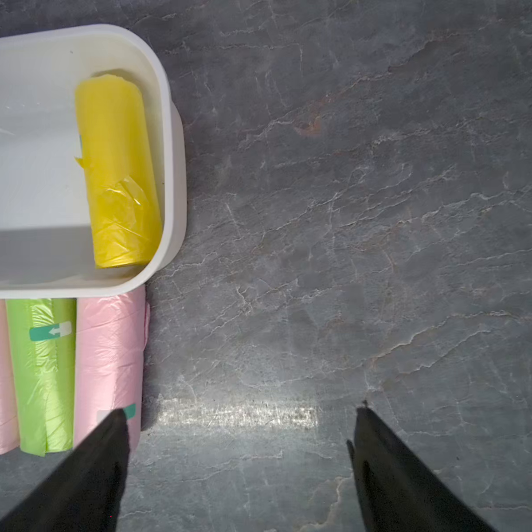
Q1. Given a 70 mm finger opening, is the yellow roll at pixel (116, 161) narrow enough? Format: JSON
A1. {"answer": true}

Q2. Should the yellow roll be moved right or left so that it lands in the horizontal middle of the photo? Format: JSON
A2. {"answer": "right"}

